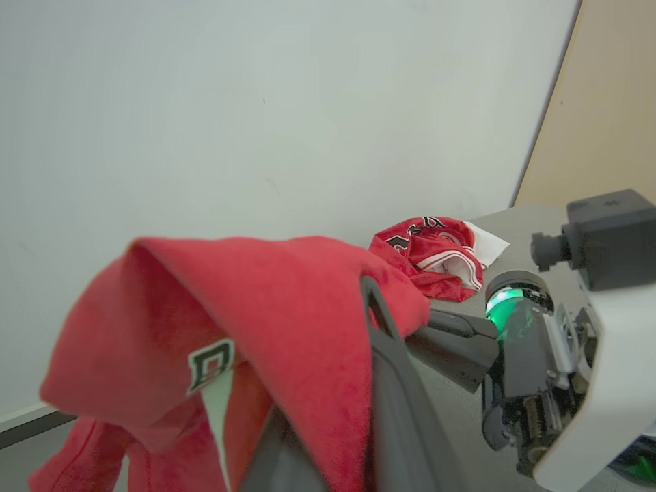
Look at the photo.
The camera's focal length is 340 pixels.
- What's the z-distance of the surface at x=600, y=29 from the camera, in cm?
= 121.5
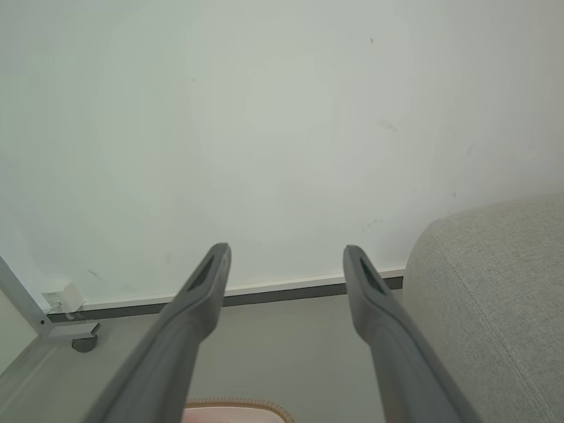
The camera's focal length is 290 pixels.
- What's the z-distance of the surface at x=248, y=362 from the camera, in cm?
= 66.6
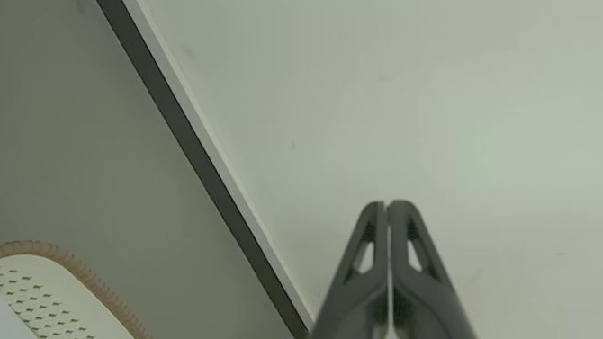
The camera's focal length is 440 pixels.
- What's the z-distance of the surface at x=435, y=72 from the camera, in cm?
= 63.6
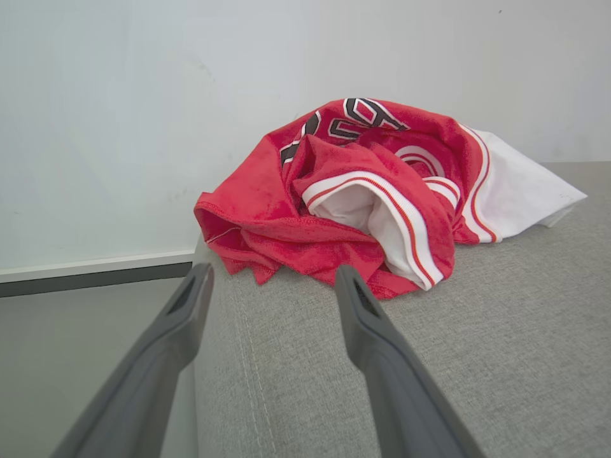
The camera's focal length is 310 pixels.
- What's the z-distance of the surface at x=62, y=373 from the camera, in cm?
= 46.1
